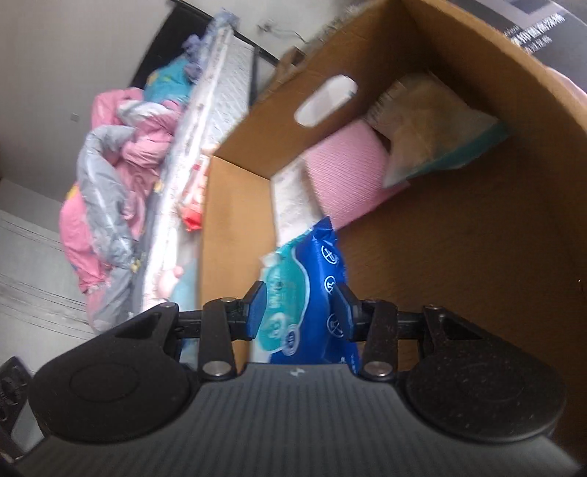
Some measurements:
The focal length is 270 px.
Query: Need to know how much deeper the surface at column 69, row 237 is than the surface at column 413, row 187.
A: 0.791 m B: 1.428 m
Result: A: 0.791 m
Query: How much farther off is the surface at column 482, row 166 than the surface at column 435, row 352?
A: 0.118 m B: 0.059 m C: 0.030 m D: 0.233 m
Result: A: 0.118 m
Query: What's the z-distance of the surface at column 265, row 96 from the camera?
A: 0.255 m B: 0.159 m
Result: A: 0.255 m
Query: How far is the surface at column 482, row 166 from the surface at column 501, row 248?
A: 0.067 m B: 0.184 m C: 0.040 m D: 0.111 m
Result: A: 0.067 m
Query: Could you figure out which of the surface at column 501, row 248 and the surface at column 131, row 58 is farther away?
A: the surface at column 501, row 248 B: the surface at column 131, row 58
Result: B: the surface at column 131, row 58
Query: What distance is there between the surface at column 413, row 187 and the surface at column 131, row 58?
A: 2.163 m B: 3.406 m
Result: A: 2.163 m
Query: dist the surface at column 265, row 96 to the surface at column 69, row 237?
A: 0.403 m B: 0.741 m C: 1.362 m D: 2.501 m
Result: C: 1.362 m
